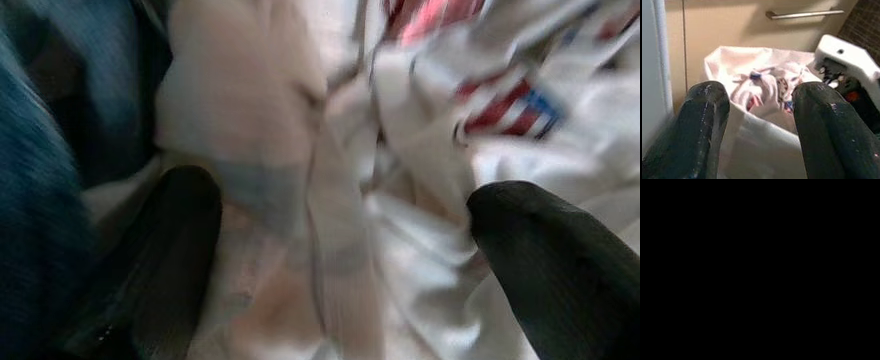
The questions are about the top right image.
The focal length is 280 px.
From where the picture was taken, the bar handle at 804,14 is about 630 mm away.
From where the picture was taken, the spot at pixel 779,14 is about 606 mm away.
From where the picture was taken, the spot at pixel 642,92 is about 296 mm away.
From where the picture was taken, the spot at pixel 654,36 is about 266 mm away.
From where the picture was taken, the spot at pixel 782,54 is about 575 mm away.
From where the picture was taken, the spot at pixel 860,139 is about 67 mm away.
